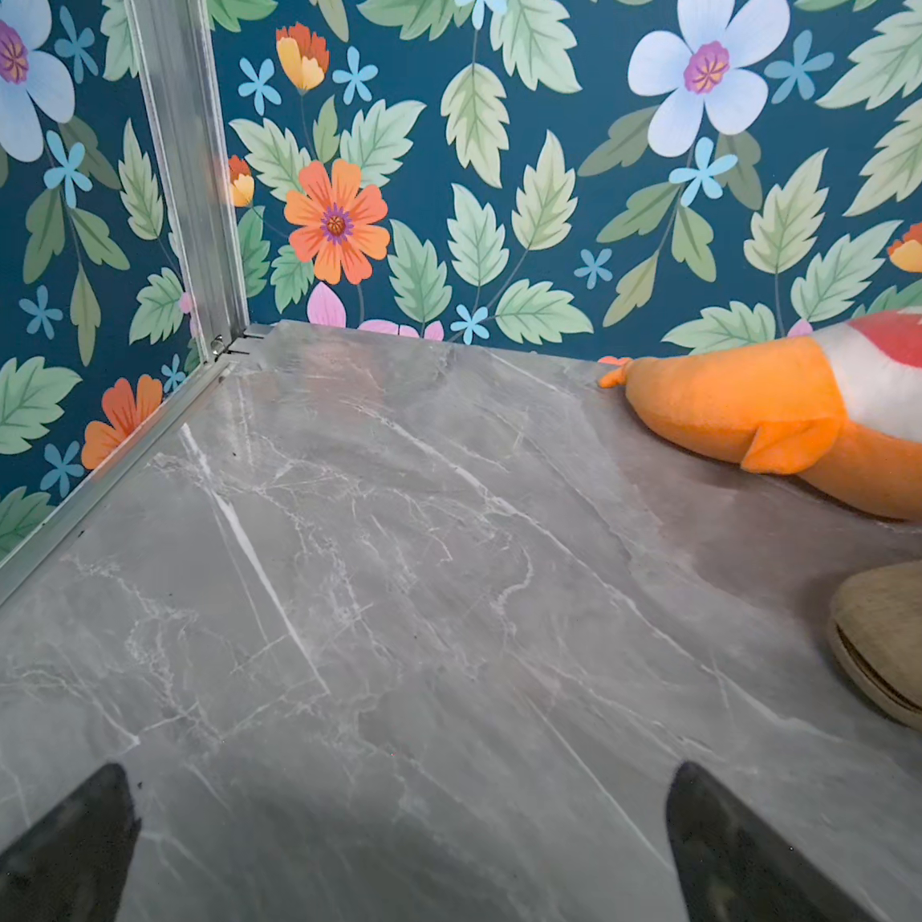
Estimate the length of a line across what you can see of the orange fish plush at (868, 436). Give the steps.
Physical span ≈ 9.3 cm
Opposite edges: (855, 320), (877, 514)
Span in the image = √((877 - 855)² + (514 - 320)²) = 195 px
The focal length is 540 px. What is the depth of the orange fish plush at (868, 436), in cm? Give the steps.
Depth = focal length × physical span / span in the image = 540 × 9.3 / 195 = 25.8 cm
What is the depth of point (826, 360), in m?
0.271
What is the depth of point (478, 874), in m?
0.169
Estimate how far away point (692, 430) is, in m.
0.318
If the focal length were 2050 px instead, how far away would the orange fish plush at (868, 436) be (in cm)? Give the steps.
Depth = focal length × physical span / span in the image = 2050 × 9.3 / 195 = 97.8 cm
